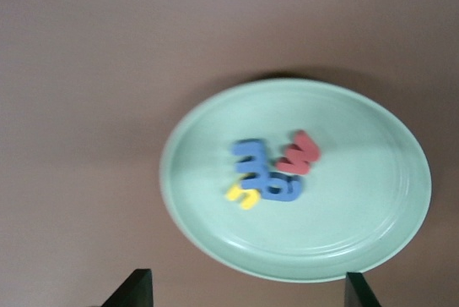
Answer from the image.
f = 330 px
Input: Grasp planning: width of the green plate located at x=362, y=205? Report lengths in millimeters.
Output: 194
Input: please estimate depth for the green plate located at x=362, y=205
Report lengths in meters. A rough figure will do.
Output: 0.27
